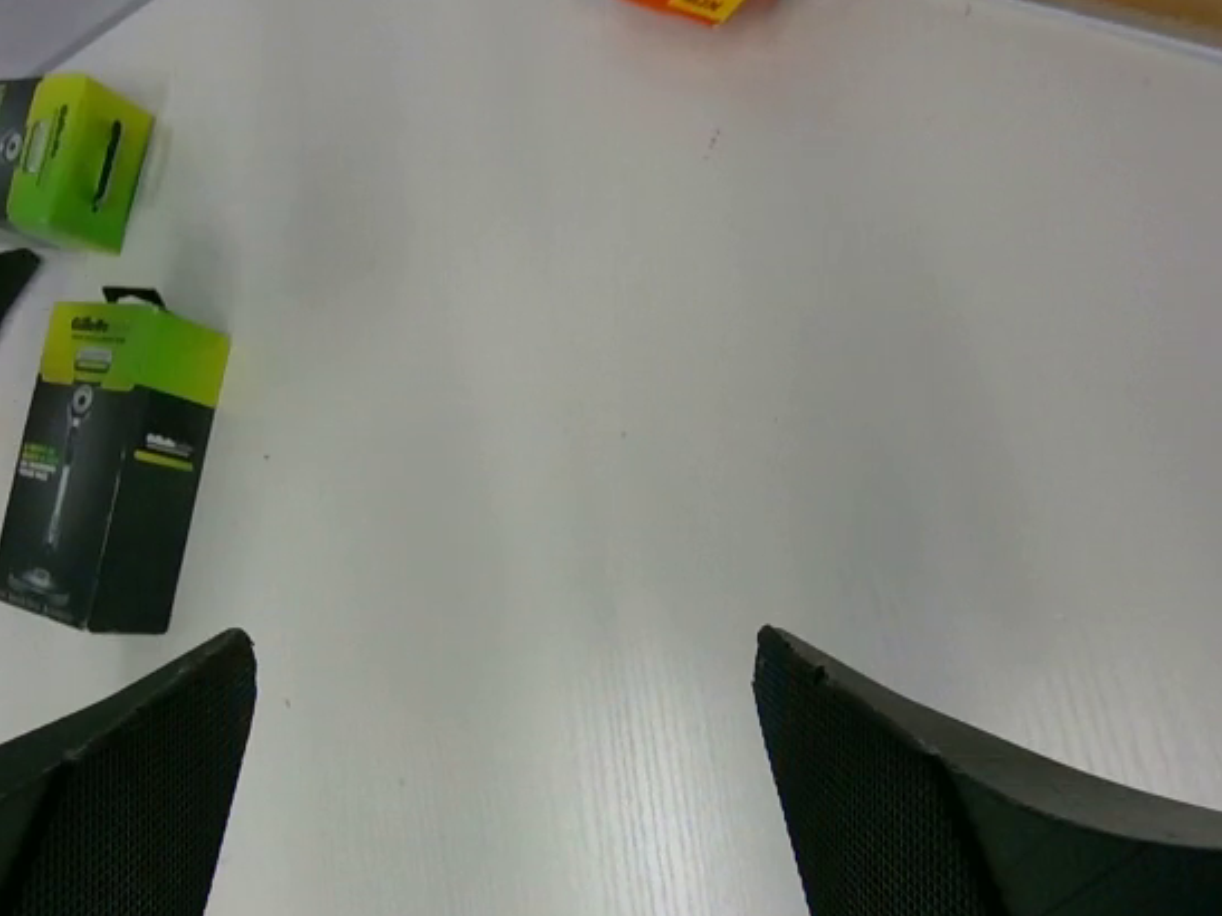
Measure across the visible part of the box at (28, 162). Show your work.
Real size ≈ 10.2 cm
Edge pixels: (12, 230), (50, 76)
Size in pixels = √((50 - 12)² + (230 - 76)²) = 159 px
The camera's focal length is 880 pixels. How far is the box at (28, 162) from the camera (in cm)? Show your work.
Distance = focal length × real size / size in pixels = 880 × 10.2 / 159 = 56.5 cm
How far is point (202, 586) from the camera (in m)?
0.504
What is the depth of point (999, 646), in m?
0.308
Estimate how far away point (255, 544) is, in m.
0.488
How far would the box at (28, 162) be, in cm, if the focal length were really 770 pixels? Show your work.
Distance = focal length × real size / size in pixels = 770 × 10.2 / 159 = 49.4 cm
